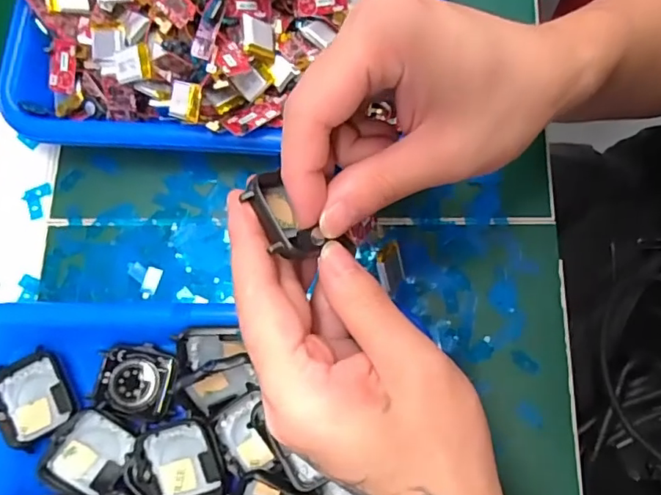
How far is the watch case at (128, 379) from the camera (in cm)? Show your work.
Endpoints: (96, 383), (172, 383)
Real span ≈ 4.0 cm
Span in the image = 172 - 96 = 76 px
Focal length ≈ 520 px
Distance from the camera = focal length · real span / span in the image = 520 · 4.0 / 76 = 27.4 cm
